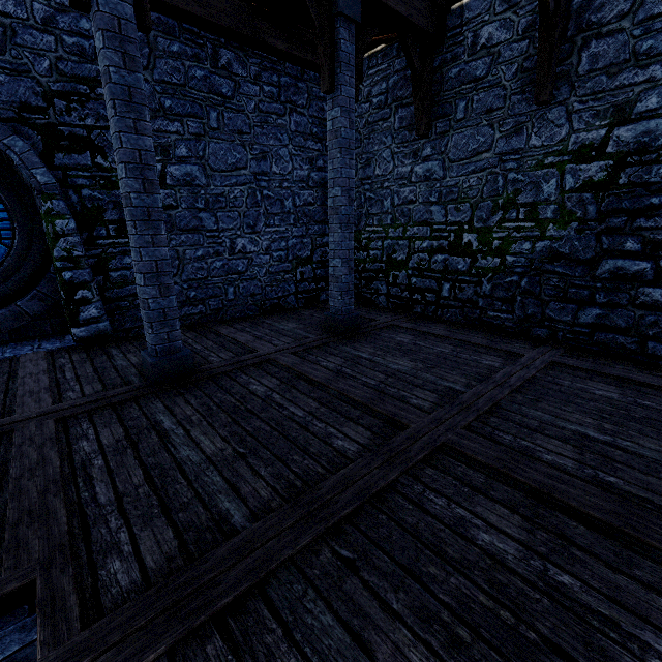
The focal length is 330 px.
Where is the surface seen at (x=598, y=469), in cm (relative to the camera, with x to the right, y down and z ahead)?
(221, 114, 273)

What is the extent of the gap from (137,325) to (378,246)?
587cm

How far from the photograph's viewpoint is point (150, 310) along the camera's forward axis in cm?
416

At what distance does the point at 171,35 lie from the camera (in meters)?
6.01

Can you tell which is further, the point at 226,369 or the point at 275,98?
the point at 275,98

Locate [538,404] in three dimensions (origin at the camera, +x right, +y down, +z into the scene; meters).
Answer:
(2.34, 0.84, 3.74)

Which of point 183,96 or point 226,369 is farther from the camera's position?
point 183,96

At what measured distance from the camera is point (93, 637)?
1.59 meters

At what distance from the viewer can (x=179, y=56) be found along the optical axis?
6.15 metres

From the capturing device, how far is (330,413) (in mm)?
3633

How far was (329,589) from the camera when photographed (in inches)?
71.8

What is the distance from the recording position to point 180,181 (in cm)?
657

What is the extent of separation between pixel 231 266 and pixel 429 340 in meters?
4.69

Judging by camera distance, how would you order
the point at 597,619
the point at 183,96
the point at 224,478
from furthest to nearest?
the point at 183,96 > the point at 224,478 > the point at 597,619

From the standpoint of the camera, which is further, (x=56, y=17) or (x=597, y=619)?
(x=56, y=17)

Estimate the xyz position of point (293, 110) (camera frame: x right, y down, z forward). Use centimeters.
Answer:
(-90, -524, 785)

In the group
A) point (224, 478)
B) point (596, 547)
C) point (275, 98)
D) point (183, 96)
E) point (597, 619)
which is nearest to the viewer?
point (597, 619)

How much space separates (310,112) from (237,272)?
173 inches

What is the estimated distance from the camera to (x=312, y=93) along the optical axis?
319 inches

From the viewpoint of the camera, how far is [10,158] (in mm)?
4957

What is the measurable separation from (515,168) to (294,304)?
18.8 ft

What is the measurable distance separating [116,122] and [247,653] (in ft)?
15.4

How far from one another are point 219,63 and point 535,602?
29.5 feet
